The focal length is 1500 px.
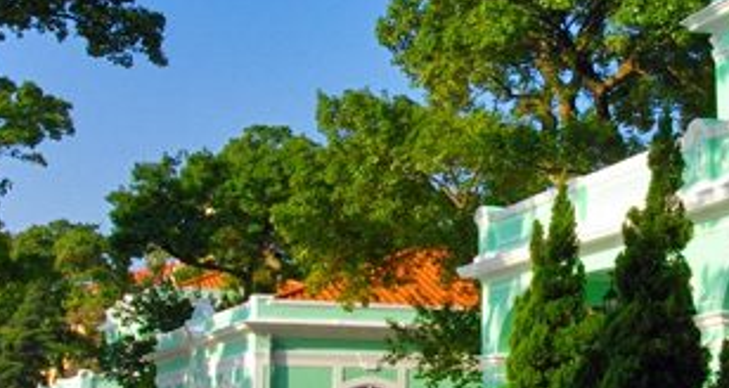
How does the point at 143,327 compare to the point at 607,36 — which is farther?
the point at 143,327

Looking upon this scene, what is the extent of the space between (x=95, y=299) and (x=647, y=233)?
25226 millimetres

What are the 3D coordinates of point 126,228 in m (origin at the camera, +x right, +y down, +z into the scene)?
(-5.59, 0.82, 35.81)

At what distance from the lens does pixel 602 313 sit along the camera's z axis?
1433cm

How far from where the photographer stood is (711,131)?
1567 cm

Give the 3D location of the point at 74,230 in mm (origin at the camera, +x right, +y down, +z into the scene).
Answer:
(-6899, 887, 36328)

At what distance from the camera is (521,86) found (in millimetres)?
21738

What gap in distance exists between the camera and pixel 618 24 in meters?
20.0

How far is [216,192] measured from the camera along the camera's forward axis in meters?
35.8

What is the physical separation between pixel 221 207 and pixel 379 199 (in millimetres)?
16274

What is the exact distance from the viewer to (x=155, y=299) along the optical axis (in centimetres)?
3805

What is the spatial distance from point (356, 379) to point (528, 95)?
1101 centimetres

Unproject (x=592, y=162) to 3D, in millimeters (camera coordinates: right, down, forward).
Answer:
(3066, -429, 20012)

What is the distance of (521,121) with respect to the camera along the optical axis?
20850mm

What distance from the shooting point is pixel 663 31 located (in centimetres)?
1979

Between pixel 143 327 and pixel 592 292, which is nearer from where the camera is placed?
pixel 592 292

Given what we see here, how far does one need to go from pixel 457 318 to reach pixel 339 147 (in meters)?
3.32

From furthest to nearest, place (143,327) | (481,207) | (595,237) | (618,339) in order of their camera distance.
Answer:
(143,327) > (481,207) > (595,237) > (618,339)

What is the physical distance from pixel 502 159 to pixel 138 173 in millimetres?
17978

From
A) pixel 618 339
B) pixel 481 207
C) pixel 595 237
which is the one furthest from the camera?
pixel 481 207

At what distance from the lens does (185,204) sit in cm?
3603

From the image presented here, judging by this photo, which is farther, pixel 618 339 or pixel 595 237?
pixel 595 237

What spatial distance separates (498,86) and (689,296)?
8.72 metres
